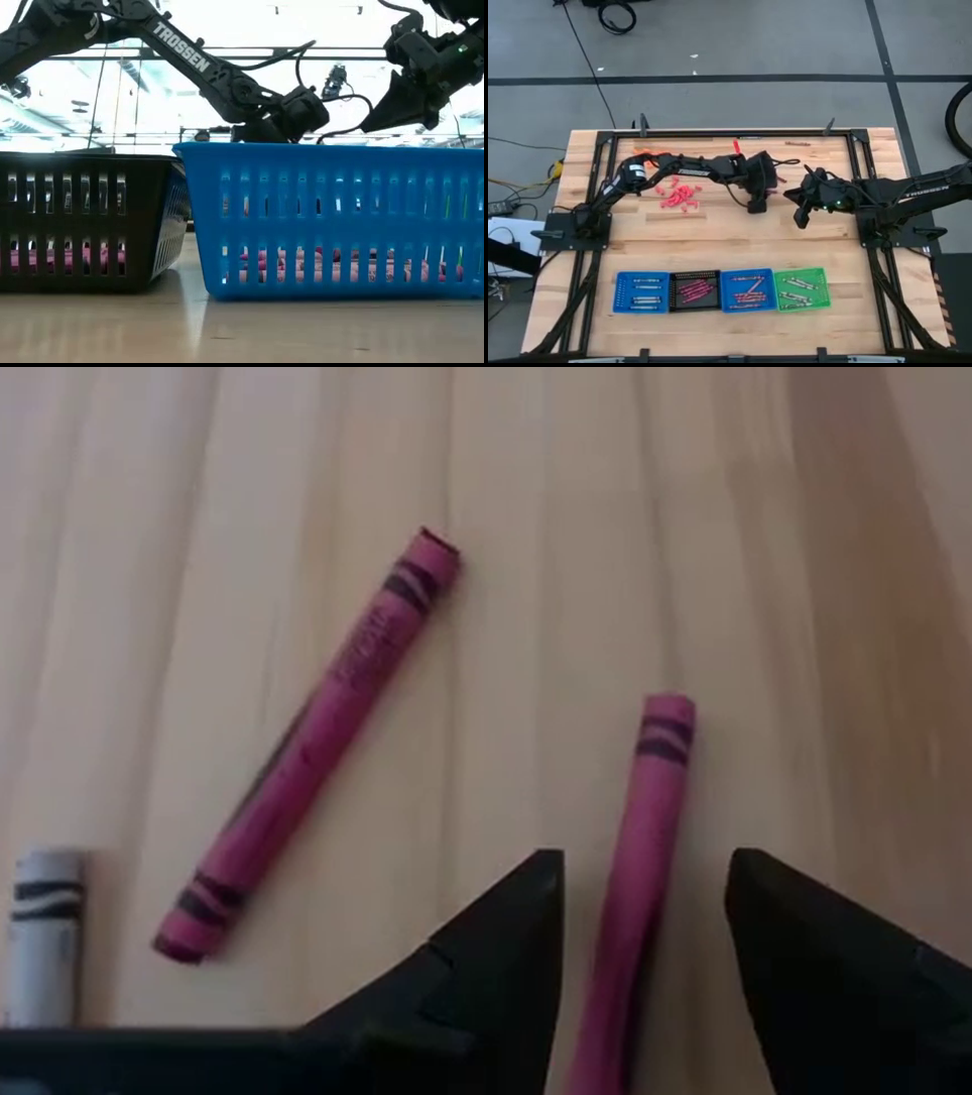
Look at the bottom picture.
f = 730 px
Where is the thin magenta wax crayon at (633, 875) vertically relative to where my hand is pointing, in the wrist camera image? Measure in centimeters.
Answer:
0.5 cm up
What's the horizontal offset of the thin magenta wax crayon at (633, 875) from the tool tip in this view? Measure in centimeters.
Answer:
0.5 cm left
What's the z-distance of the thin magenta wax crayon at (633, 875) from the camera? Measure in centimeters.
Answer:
10.1 cm
